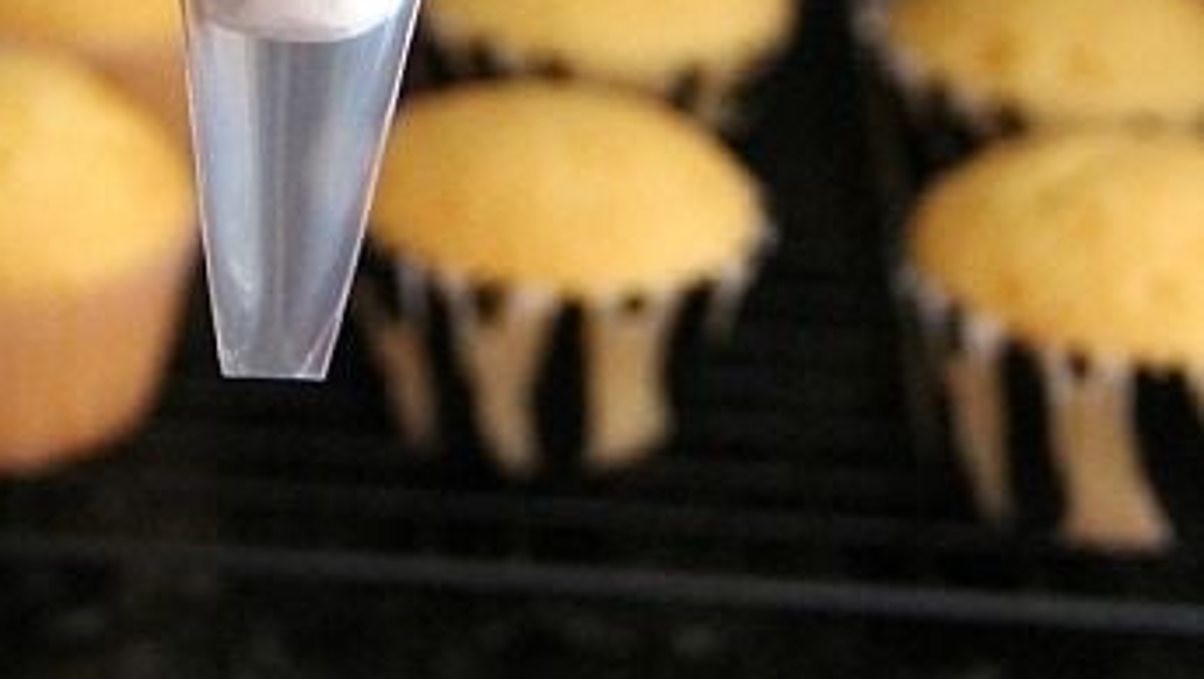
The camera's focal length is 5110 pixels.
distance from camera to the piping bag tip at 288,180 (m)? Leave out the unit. 0.549
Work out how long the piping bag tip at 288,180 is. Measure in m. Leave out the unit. 0.036
